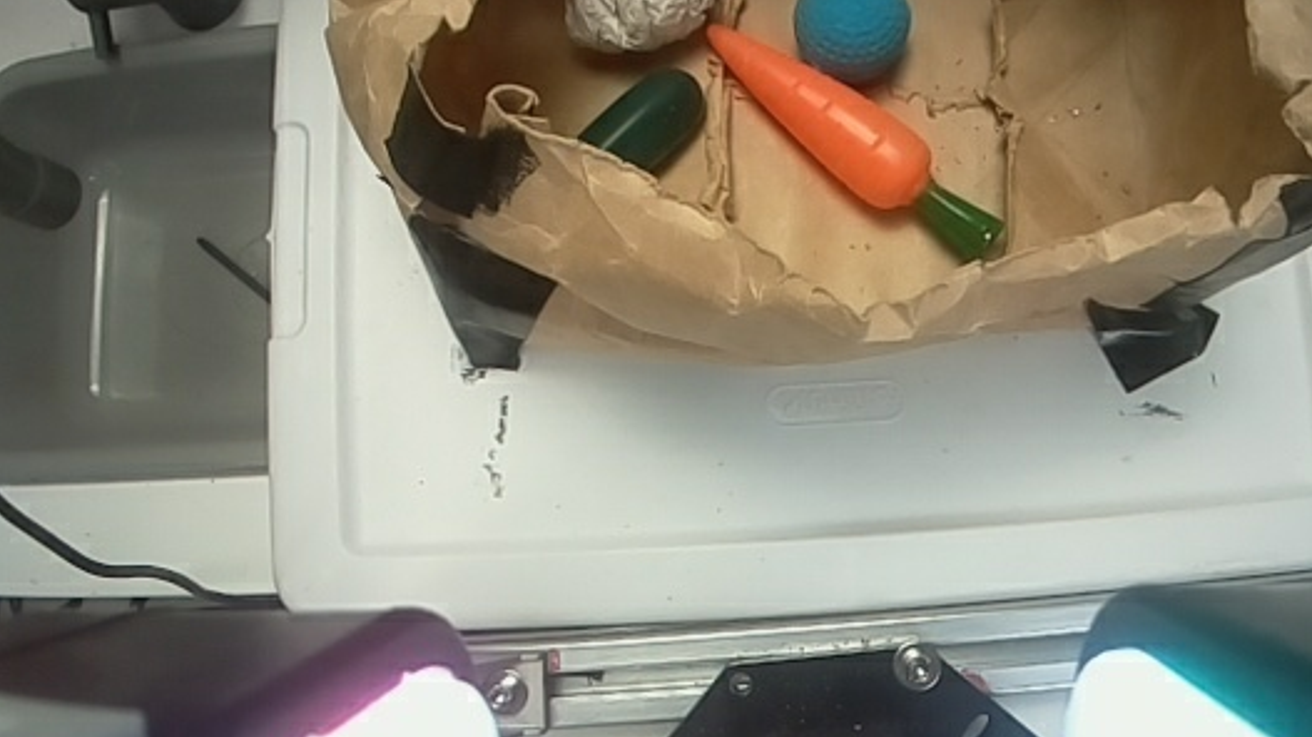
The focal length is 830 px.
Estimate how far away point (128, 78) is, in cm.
31.1
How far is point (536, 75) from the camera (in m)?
0.30
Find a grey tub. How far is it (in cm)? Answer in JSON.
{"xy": [118, 265], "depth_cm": 30.6}
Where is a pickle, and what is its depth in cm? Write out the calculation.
Position in the image: (646, 118)
Edge pixels: (622, 95), (680, 153)
Size in the image = √((680 - 622)² + (153 - 95)²) = 82 px
Actual size ≈ 2.8 cm
Depth = focal length · actual size / size in the image = 830 · 2.8 / 82 = 28.3 cm
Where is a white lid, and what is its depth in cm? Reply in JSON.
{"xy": [837, 461], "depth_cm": 28.9}
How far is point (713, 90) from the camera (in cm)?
30.0
